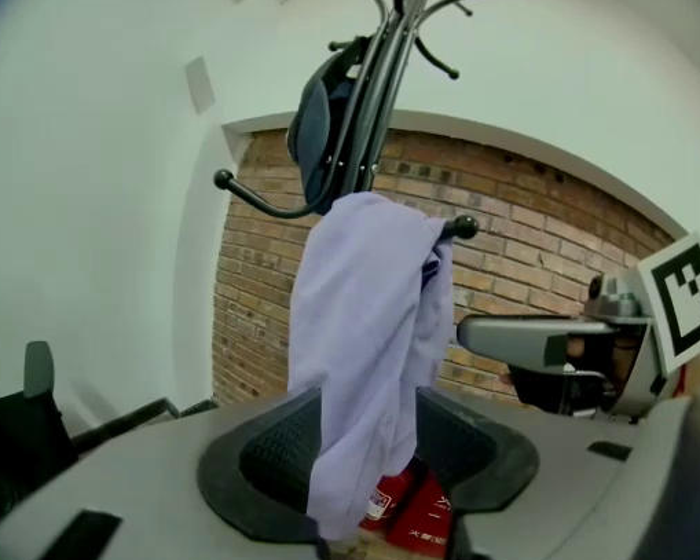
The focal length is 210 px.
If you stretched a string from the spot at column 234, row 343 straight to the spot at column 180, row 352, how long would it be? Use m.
0.260 metres.
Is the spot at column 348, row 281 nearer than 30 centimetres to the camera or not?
Yes.
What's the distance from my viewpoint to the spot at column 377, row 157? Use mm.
212 millimetres.
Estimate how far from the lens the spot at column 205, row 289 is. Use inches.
32.8 inches.
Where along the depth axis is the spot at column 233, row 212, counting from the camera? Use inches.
32.7 inches.
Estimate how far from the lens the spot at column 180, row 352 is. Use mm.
761 millimetres.
